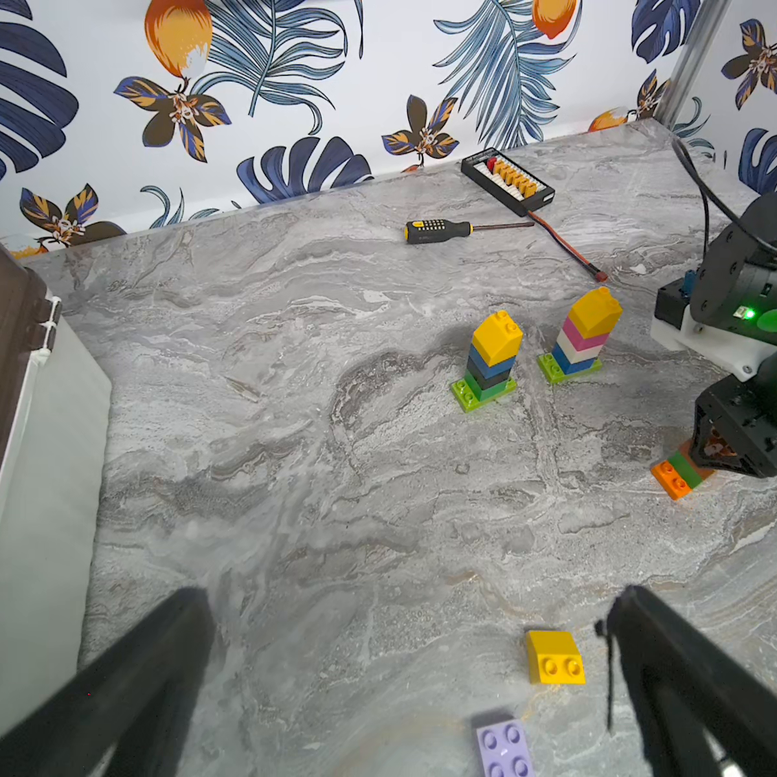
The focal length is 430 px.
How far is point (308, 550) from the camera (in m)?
0.37
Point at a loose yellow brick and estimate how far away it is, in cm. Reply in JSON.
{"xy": [554, 657], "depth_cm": 30.8}
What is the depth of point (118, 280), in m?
0.55
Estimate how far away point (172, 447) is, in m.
0.43
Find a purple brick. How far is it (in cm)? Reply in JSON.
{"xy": [503, 746], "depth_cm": 28.7}
